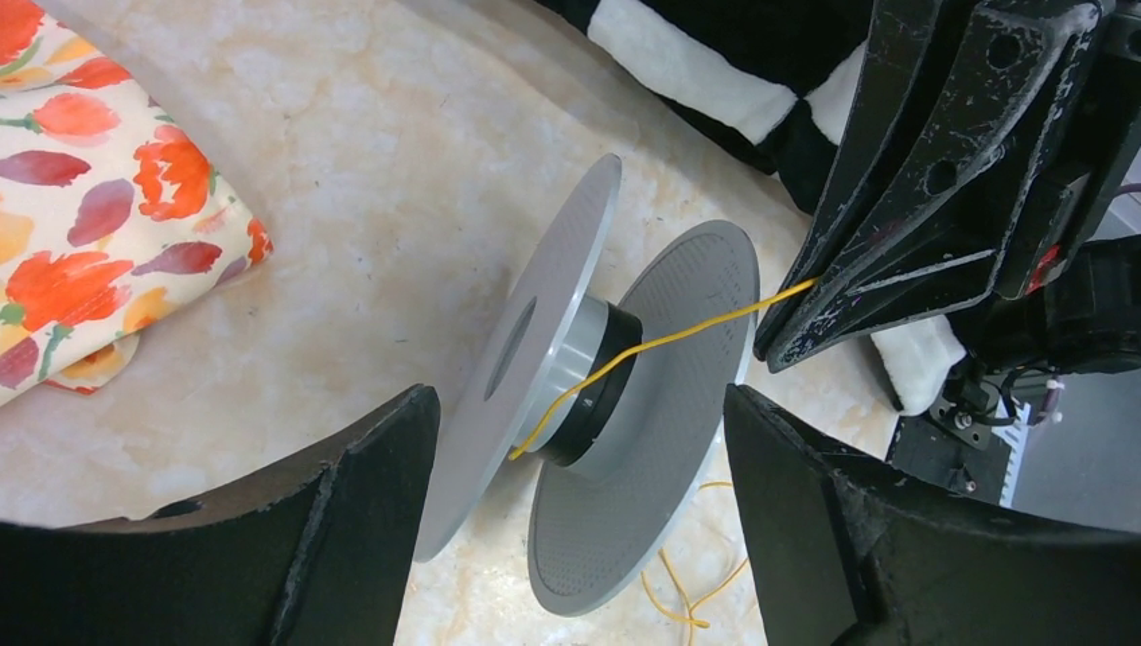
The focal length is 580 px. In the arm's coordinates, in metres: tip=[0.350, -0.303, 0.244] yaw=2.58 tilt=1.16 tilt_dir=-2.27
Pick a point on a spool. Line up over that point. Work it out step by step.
Spool: at (623, 444)
Going straight down, the gripper lands at: (469, 448)
Gap right in the image ~ 0.048 m
Gap up in the image ~ -0.005 m
Image right, in the arm's axes = (cos(yaw), sin(yaw)) = (cos(2.58), sin(2.58)) = (-0.846, 0.533)
Image up, in the arm's axes = (-sin(yaw), cos(yaw)) = (-0.533, -0.846)
Move = gap right * image right + gap up * image up = 0.048 * (-0.846, 0.533) + (-0.005) * (-0.533, -0.846) = (-0.038, 0.030) m
Target = tip + move = (0.350, -0.303) + (-0.038, 0.030) = (0.312, -0.273) m
Distance to move = sqrt((-0.038)**2 + 0.030**2) = 0.048 m
Lined up before the move (within 0.02 m)? 0.048 >= 0.02, so no
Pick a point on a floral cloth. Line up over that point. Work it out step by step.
Floral cloth: at (128, 229)
Going straight down, the gripper lands at: (469, 448)
Gap right in the image ~ -0.173 m
Gap up in the image ~ 0.093 m
Image right, in the arm's axes = (cos(yaw), sin(yaw)) = (cos(2.58), sin(2.58)) = (-0.846, 0.533)
Image up, in the arm's axes = (-sin(yaw), cos(yaw)) = (-0.533, -0.846)
Move = gap right * image right + gap up * image up = -0.173 * (-0.846, 0.533) + 0.093 * (-0.533, -0.846) = (0.097, -0.171) m
Target = tip + move = (0.350, -0.303) + (0.097, -0.171) = (0.447, -0.474) m
Distance to move = sqrt(0.097**2 + (-0.171)**2) = 0.197 m
Lined up before the move (within 0.02 m)? 0.197 >= 0.02, so no
